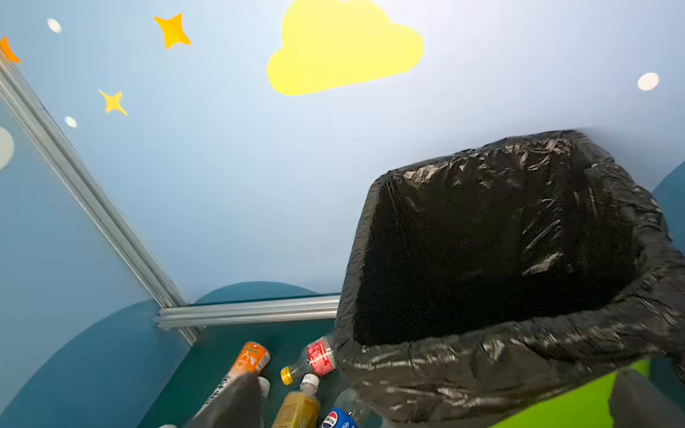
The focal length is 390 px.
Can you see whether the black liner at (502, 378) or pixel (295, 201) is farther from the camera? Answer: pixel (295, 201)
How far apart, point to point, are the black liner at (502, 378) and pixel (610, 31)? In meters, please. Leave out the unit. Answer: 0.416
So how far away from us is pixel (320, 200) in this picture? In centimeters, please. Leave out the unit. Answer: 74.5
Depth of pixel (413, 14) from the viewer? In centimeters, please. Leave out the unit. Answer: 49.5
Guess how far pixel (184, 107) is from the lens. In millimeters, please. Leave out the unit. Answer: 723
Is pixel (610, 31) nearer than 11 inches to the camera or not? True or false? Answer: False
